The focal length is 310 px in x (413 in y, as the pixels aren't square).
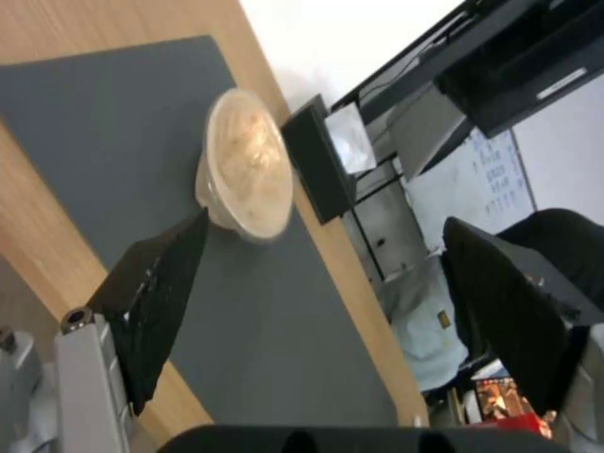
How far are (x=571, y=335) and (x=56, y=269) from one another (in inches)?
11.53

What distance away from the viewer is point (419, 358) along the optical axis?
1.236m

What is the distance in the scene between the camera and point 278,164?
48.0 cm

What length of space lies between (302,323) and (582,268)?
3.428 ft

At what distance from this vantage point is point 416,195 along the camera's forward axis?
2.738 meters

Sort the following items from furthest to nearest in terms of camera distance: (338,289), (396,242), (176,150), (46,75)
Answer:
1. (396,242)
2. (338,289)
3. (176,150)
4. (46,75)

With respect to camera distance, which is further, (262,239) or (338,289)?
(338,289)

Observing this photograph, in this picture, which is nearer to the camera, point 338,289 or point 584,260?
point 338,289

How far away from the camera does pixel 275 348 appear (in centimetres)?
41.8

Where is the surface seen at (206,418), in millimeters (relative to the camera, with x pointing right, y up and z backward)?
(-90, -138, -293)

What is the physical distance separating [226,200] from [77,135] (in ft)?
0.454

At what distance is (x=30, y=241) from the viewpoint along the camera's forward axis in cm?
21.9

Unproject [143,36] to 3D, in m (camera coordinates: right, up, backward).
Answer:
(-0.201, 0.186, -0.393)

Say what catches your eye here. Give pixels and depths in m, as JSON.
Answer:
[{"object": "bowl", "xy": [249, 167], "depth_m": 0.460}]

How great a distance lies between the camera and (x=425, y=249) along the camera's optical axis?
2.961 metres

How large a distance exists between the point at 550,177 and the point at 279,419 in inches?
120.41

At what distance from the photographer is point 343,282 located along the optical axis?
2.410ft

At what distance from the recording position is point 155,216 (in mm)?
318
